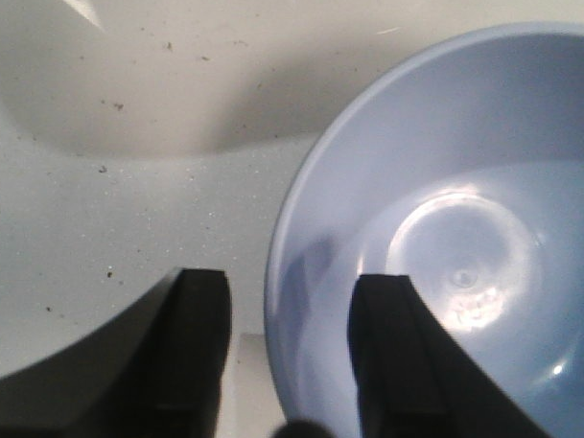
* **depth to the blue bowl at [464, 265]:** 16.7 centimeters.
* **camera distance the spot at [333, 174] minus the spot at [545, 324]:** -3.6 centimeters.
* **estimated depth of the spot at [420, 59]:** 11.3 centimeters.
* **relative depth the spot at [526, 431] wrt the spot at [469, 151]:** -8.6 centimeters.
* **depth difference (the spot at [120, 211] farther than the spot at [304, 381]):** 4.2 centimeters.
